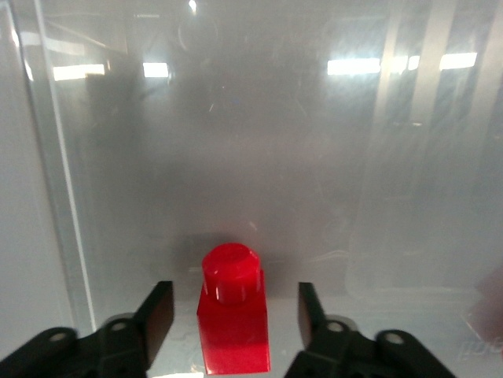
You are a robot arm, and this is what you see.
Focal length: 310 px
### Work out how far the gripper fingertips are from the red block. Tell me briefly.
From the fingertips, the distance to the red block comes to 3.6 centimeters.

